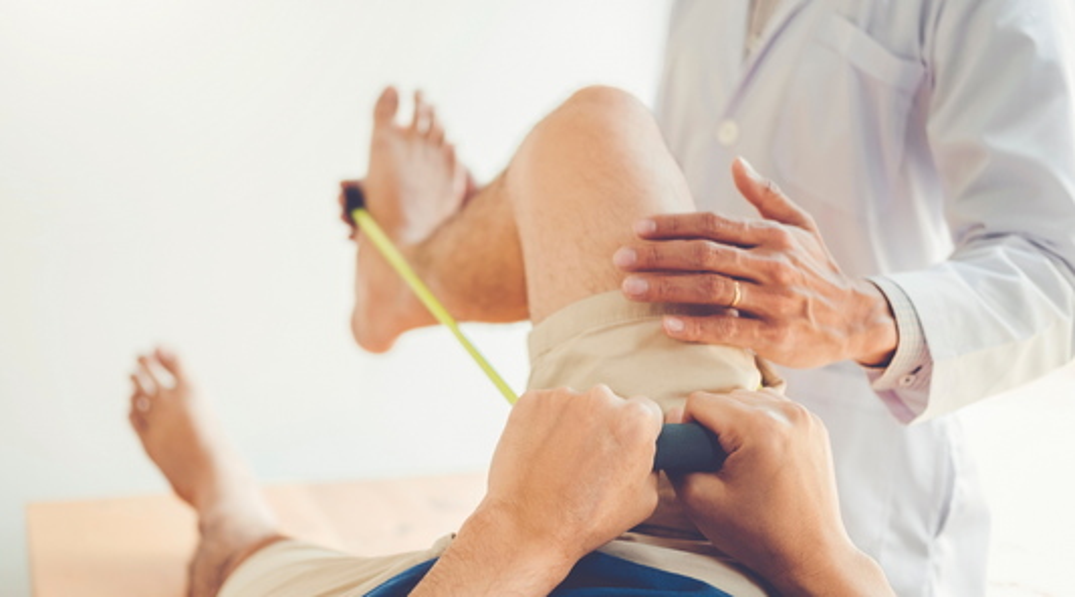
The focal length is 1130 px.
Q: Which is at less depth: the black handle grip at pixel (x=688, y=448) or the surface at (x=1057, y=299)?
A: That would be the black handle grip at pixel (x=688, y=448).
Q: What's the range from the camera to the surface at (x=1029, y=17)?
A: It's 116.2 centimeters away.
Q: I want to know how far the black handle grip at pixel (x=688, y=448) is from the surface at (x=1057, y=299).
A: About 53.1 centimeters apart.
